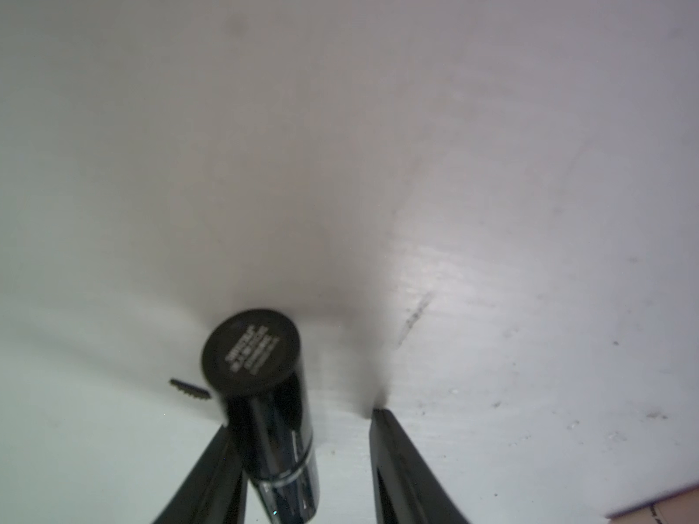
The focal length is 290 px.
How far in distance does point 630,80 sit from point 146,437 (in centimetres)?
13.4

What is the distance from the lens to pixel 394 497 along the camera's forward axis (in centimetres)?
7.6

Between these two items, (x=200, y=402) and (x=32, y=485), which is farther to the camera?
(x=32, y=485)

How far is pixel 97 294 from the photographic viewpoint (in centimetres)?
5.4

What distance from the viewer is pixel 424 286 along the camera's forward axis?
63 mm

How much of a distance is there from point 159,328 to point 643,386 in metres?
0.14

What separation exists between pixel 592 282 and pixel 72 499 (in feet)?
0.64

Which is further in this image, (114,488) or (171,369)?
(114,488)

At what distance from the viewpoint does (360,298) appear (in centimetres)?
6.3

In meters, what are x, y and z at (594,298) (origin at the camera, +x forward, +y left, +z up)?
(0.071, -0.053, -0.008)

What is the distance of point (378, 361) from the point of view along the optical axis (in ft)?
0.25

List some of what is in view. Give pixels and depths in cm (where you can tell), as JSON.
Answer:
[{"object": "table", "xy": [473, 290], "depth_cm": 6.6}, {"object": "black lipstick", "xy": [253, 350]}]

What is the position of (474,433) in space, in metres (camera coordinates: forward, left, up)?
(0.108, -0.043, -0.056)

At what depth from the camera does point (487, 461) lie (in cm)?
12.4

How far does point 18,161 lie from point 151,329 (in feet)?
0.12

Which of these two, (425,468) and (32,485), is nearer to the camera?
(425,468)

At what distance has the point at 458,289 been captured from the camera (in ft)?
0.21

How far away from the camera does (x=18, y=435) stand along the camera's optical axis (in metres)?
0.08
